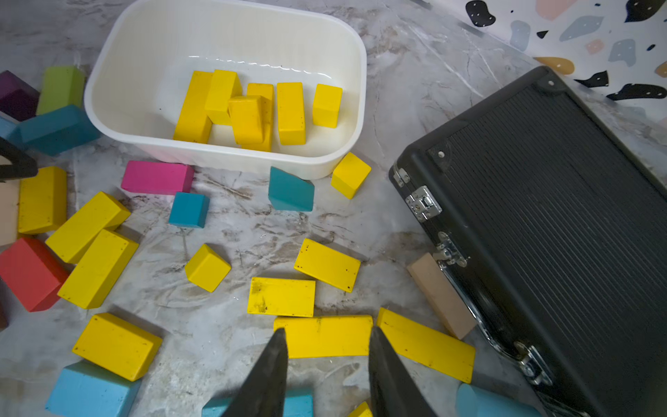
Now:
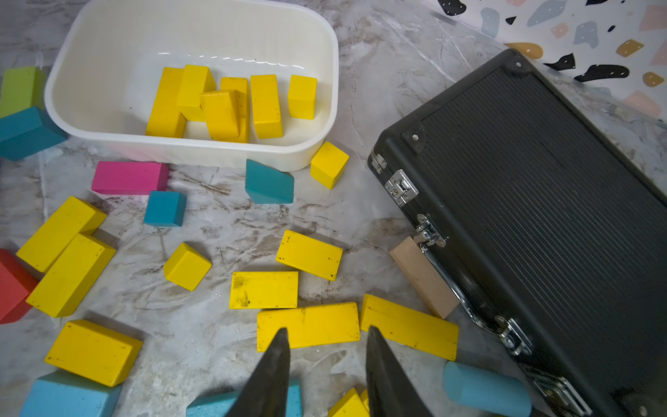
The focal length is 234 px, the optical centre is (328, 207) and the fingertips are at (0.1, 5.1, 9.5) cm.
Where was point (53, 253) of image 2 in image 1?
[79, 245]
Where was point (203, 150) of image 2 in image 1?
[229, 157]
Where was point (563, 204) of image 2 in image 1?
[593, 231]
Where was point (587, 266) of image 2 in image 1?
[617, 298]
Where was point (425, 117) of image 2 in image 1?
[452, 134]
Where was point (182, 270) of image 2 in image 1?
[204, 272]
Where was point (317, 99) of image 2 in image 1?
[341, 109]
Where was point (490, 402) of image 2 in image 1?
out of view
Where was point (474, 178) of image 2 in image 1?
[500, 199]
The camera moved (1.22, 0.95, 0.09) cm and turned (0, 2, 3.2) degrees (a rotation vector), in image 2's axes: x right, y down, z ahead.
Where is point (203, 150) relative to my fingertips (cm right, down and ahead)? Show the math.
In image 1: (229, 157)
Lens distortion: small
Corrected for the turn = (229, 157) rotated by (0, -2, -3.2) degrees = (217, 162)
Shift in x = 217 − 203 = 14 px
Pixels from centre = 217 − 328 = -111 px
Depth = (focal length × move right − pixels from centre × move ahead) / shift = (234 × 1.22 − (-111) × 0.09) / 14 = (285.48 − (-9.99)) / 14 = 295.47 / 14 = 21.1 cm
Right of the camera ≈ -11.2 cm
Down from the camera ≈ -4.7 cm
Offset = (right, down, depth) − fingertips = (-11.2, -4.7, 21.1) − (0.1, 5.1, 9.5) = (-11.3, -9.8, 11.6) cm
Would the fingertips close on that exact spot? no
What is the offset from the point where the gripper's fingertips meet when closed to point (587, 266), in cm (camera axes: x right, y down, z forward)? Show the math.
In image 1: (617, 298)
Lens distortion: small, but non-square pixels can throw off triangulation
Depth by eye ≈ 19.8 cm
Right of the camera ≈ 22.0 cm
Down from the camera ≈ 4.6 cm
Offset = (right, down, depth) − fingertips = (22.0, 4.6, 19.8) − (0.1, 5.1, 9.5) = (21.9, -0.5, 10.3) cm
Would the fingertips close on that exact spot? no
